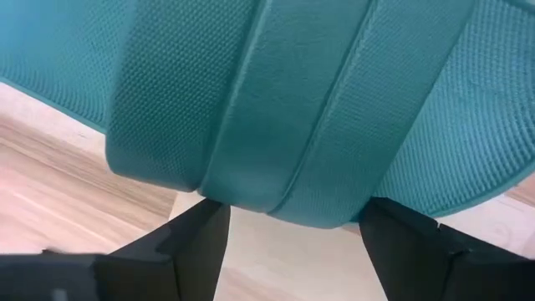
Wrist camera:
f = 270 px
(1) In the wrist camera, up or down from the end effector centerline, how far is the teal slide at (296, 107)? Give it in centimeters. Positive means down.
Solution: -4.1
